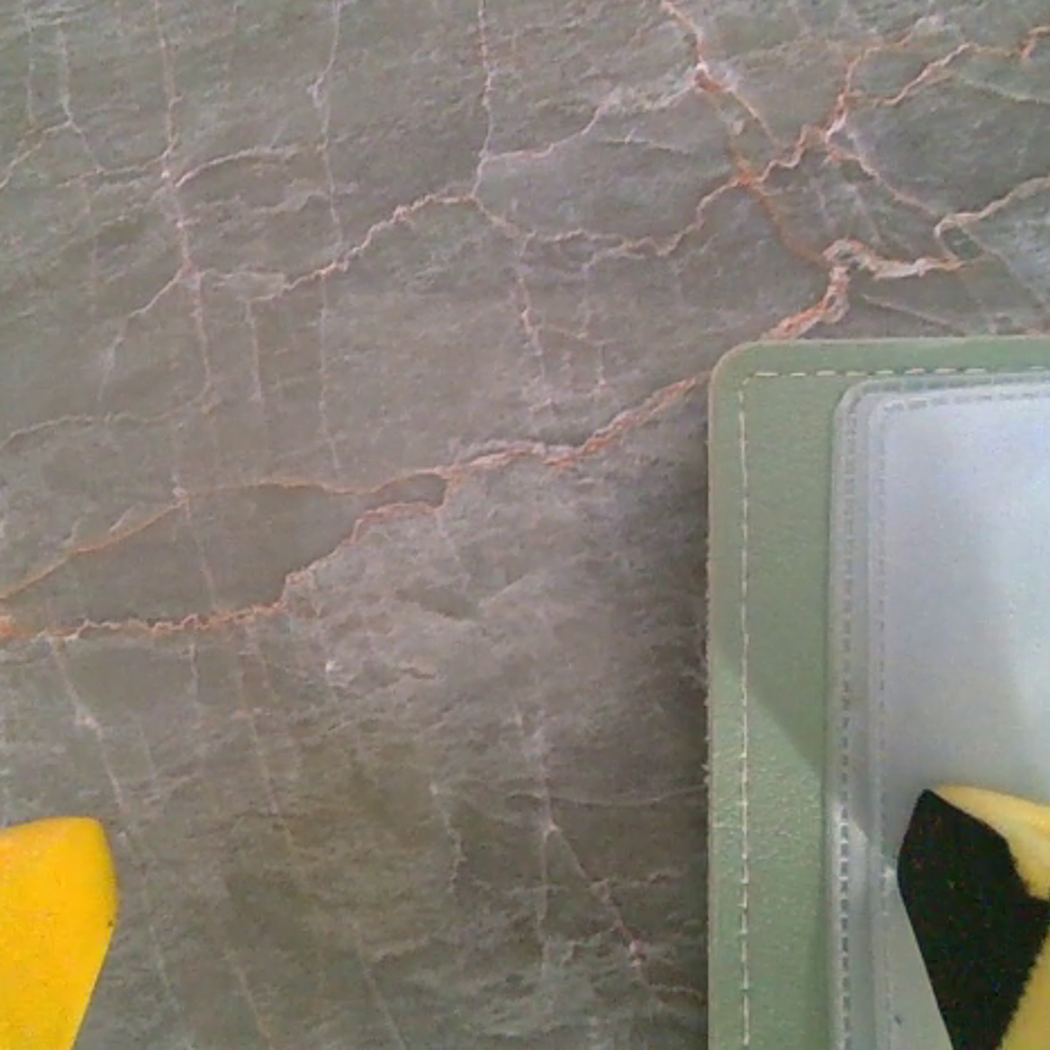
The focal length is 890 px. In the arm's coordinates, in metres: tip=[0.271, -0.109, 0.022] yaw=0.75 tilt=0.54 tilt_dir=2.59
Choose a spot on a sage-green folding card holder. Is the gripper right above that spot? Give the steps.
Sage-green folding card holder: pixel (779, 396)
Going straight down, the gripper lands at: (526, 804)
Error right in the picture ~ 0.030 m
Error up in the picture ~ 0.047 m
Picture right, in the arm's axes = (cos(yaw), sin(yaw)) = (cos(0.75), sin(0.75)) = (0.732, 0.682)
Picture up, in the arm's axes = (-sin(yaw), cos(yaw)) = (-0.682, 0.732)
Move = error right * picture right + error up * picture up = 0.030 * (0.732, 0.682) + 0.047 * (-0.682, 0.732) = (-0.010, 0.055) m
Target = tip + move = (0.271, -0.109) + (-0.010, 0.055) = (0.261, -0.054) m
Length of the move = sqrt((-0.010)**2 + 0.055**2) = 0.056 m
Lined up (within 0.02 m)? 0.056 >= 0.02, so no
